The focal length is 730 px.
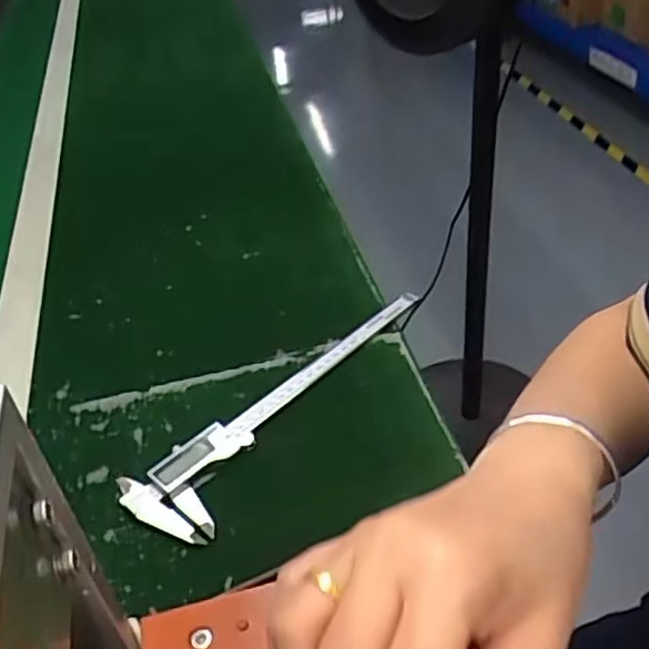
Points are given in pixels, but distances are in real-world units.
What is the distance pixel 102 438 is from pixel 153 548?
4.33 inches

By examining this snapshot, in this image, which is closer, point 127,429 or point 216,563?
point 216,563

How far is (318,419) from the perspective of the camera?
0.51 m

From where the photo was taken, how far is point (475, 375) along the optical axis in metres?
1.48

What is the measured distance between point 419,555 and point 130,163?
4.674ft

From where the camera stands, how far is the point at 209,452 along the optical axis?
0.48m

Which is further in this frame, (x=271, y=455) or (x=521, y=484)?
(x=271, y=455)

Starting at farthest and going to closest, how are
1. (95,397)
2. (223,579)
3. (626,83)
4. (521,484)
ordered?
1. (626,83)
2. (95,397)
3. (223,579)
4. (521,484)

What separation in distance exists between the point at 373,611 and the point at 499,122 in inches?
42.69

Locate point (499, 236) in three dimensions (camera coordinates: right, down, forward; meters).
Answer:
(0.326, -0.163, 1.357)

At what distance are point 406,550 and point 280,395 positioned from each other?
0.32 metres

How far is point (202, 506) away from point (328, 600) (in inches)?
10.05

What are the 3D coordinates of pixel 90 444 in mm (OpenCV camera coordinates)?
(-168, 86, 521)

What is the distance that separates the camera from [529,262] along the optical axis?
143.7 centimetres

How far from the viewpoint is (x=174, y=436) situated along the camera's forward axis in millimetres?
522

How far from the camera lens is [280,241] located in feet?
2.32

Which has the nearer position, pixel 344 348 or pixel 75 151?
pixel 344 348

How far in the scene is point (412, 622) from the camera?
20.5 centimetres

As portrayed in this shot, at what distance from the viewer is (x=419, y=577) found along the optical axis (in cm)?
21.0

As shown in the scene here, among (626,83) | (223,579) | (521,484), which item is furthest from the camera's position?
(626,83)

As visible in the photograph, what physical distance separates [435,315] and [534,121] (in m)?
0.41

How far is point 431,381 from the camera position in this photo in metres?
1.50

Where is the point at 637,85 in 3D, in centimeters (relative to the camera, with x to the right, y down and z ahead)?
(103.2, -78.6, 241.7)
